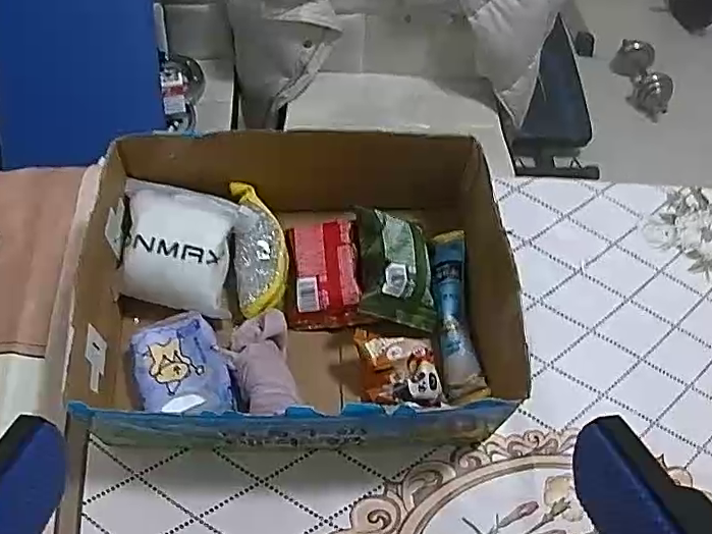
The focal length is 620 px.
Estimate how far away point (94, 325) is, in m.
0.476
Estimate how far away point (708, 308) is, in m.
0.574
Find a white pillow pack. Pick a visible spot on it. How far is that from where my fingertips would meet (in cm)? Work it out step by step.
Where the fingertips would meet: at (317, 399), depth ≈ 13.1 cm
White pillow pack: at (178, 242), depth ≈ 51.6 cm
Forward = object depth - fingertip depth = 51.6 - 13.1 = 38.5 cm
Right of the fingertips ≈ -11.7 cm
Down from the fingertips ≈ -3.0 cm
Distance = √(forward² + right² + down²) = √(38.5² + (-11.7)² + (-3.0)²) = 40.4 cm
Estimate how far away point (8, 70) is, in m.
0.918
